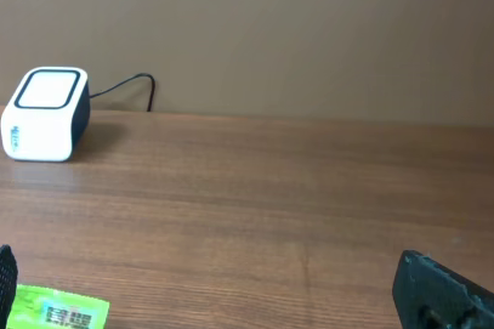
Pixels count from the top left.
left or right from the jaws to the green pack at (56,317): left
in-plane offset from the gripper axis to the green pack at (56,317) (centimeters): left by 10.2, then down by 16.0
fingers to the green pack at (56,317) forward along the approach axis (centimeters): 11.5
